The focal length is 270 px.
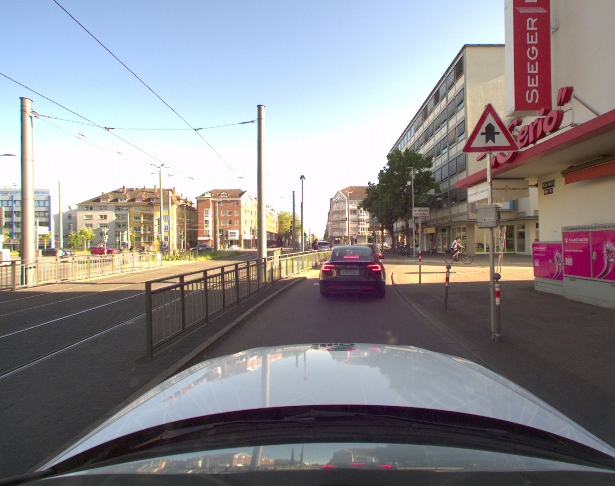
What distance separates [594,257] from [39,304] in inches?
516

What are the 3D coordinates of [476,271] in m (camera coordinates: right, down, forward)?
(8.09, 1.35, 12.10)

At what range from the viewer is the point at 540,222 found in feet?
23.9

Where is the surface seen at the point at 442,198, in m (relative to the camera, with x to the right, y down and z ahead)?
(15.70, -5.02, 29.74)

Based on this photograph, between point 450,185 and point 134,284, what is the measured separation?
2889cm

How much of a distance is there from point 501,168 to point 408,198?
2312 centimetres

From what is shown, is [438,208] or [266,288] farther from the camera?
[438,208]

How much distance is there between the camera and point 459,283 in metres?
8.87

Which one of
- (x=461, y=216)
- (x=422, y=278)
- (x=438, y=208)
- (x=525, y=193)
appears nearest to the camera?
(x=525, y=193)

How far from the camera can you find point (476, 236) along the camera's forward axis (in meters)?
27.4

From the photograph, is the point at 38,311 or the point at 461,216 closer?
the point at 38,311

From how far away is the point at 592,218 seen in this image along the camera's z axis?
5810mm

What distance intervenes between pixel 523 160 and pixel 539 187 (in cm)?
218

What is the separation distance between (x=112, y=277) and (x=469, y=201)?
48.5 feet

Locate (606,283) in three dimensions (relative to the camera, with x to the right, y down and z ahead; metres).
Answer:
(6.23, 0.83, 5.07)

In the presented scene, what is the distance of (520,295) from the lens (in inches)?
258

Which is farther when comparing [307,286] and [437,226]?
[437,226]

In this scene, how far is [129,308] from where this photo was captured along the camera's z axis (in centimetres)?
635

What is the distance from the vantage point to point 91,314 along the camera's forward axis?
6045 millimetres

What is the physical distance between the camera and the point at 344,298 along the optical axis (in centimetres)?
699

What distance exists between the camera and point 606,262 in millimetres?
5065

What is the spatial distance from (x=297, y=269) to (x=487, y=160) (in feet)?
28.8

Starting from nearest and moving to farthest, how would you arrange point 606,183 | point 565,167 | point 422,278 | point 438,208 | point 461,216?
point 606,183 → point 565,167 → point 422,278 → point 461,216 → point 438,208
